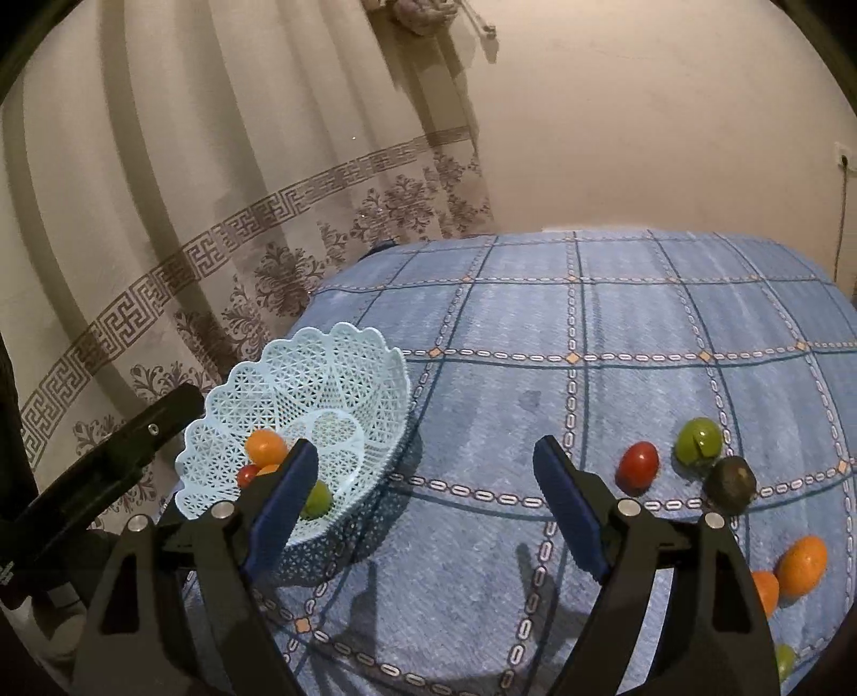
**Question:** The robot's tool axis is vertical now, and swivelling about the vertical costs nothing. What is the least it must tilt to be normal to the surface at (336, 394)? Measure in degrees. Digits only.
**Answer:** 32

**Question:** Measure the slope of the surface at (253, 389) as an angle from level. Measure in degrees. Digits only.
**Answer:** 54

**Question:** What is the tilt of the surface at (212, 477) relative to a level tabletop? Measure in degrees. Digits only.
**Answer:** 49

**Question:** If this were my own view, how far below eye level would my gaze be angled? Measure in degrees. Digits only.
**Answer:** 38

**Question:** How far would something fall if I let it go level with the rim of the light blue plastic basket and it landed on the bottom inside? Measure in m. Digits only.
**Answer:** 0.052

